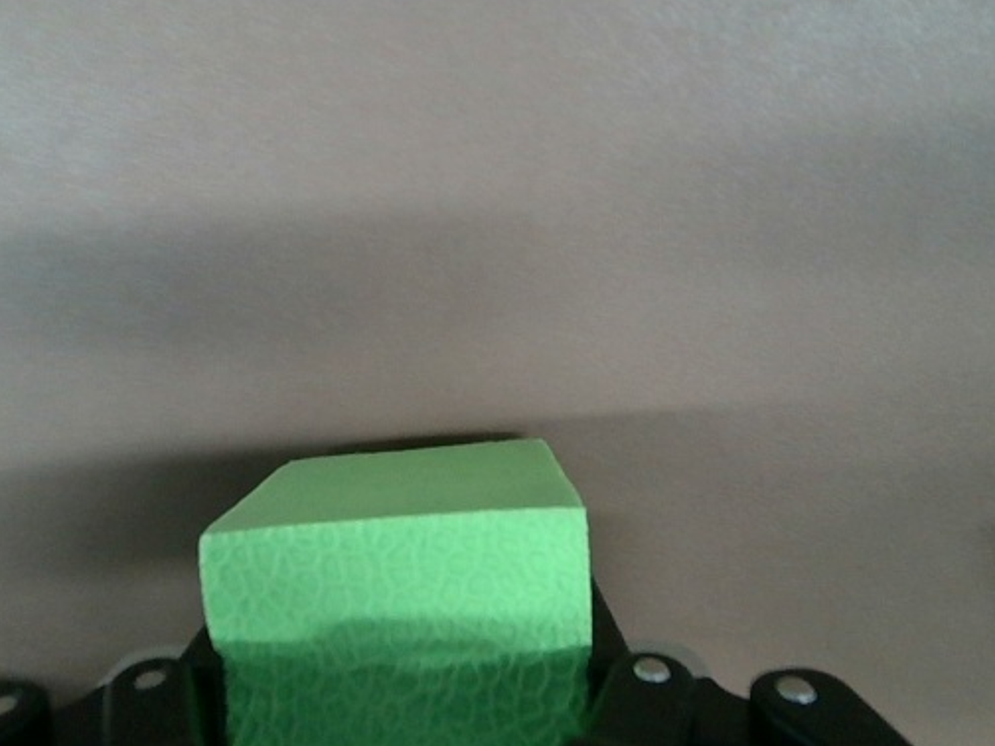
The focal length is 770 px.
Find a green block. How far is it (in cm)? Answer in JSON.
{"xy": [397, 596], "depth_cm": 11.0}
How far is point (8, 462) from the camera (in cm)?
19.1
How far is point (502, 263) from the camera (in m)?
0.173
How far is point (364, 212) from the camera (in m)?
0.172
